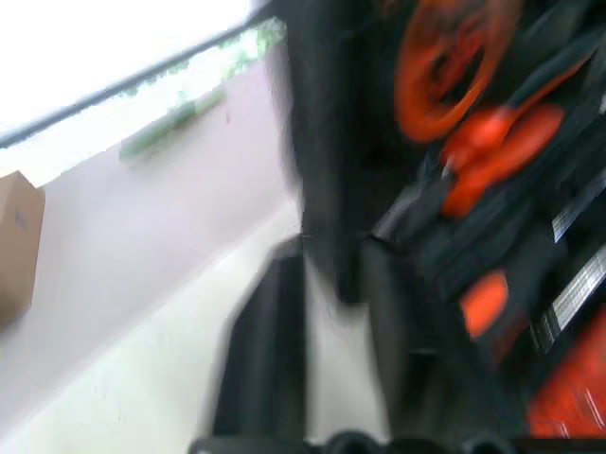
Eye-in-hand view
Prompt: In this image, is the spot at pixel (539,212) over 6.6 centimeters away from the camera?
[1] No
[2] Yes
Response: [2] Yes

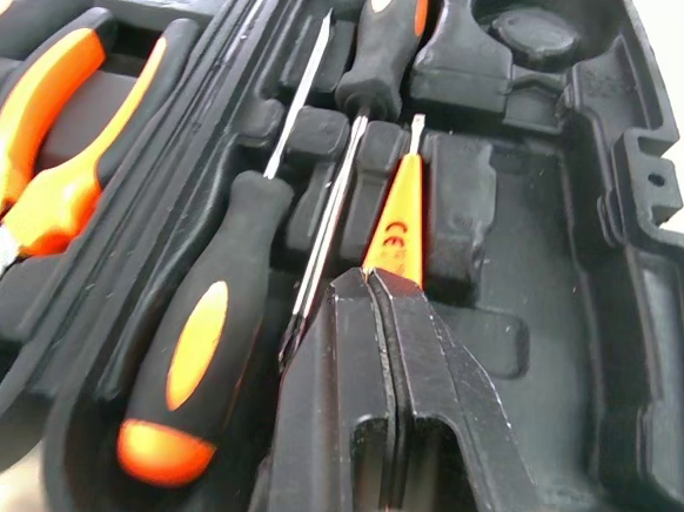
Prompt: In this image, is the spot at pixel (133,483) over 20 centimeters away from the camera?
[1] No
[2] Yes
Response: [1] No

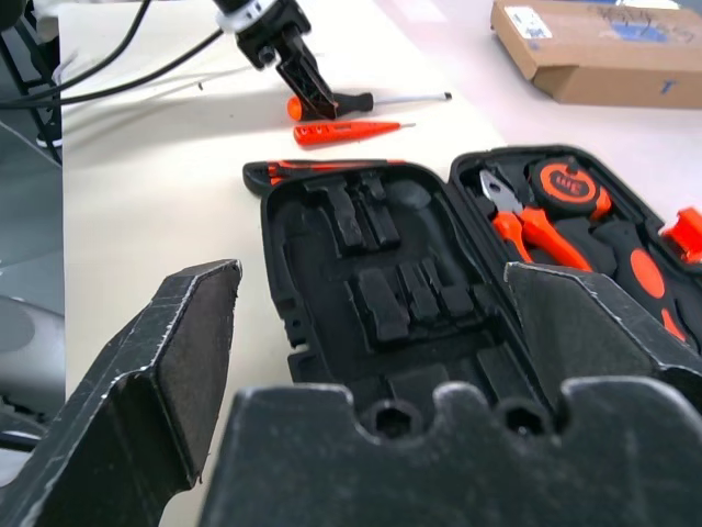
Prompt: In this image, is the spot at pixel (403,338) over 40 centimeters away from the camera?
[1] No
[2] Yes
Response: [1] No

